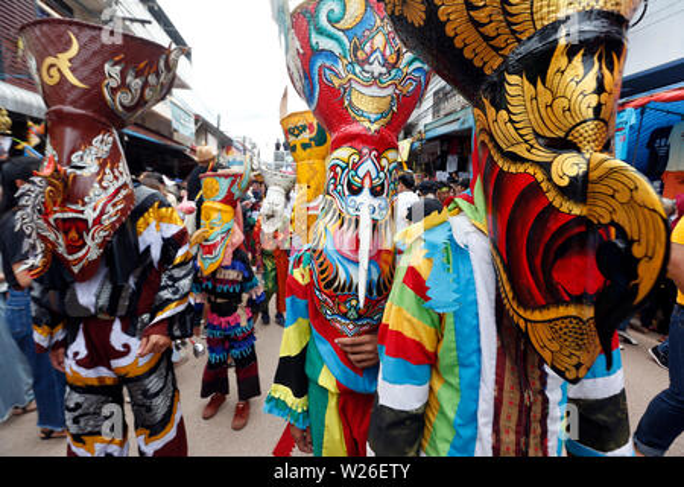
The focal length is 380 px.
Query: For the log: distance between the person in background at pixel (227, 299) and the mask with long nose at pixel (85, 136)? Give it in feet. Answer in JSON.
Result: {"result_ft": 4.2}
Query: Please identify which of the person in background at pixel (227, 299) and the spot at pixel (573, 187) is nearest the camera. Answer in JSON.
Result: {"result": "spot at pixel (573, 187)"}
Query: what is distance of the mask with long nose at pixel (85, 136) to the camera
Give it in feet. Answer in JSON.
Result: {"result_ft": 4.3}
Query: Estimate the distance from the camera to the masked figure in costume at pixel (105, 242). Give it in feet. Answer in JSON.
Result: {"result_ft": 4.5}
